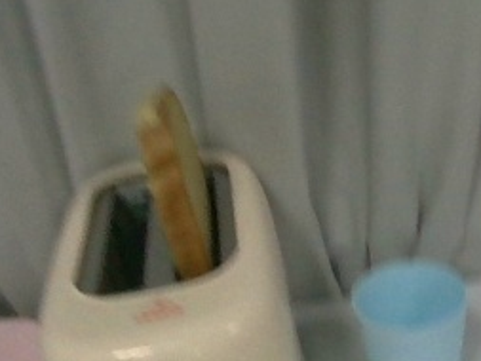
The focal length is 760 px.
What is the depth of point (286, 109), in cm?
50.2
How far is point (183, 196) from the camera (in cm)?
41.2
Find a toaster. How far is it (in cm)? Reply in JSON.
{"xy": [204, 346], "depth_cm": 36.5}
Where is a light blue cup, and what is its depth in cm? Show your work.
Location: (411, 303)
Opposite edges: (364, 337), (462, 337)
Apparent size = 462 - 364 = 98 px
Physical size ≈ 6.3 cm
Depth = focal length * physical size / apparent size = 760 * 6.3 / 98 = 48.9 cm
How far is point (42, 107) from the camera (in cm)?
49.8
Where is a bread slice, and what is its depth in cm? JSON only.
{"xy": [166, 137], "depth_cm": 40.4}
